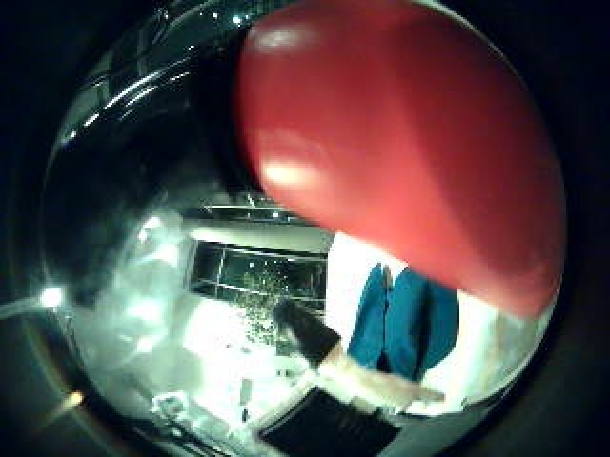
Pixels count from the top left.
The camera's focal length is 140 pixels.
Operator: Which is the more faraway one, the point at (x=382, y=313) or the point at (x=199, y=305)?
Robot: The point at (x=199, y=305)
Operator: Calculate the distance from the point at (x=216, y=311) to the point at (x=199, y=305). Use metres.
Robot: 0.56 m
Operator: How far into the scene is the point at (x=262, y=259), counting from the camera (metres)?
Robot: 3.81 m
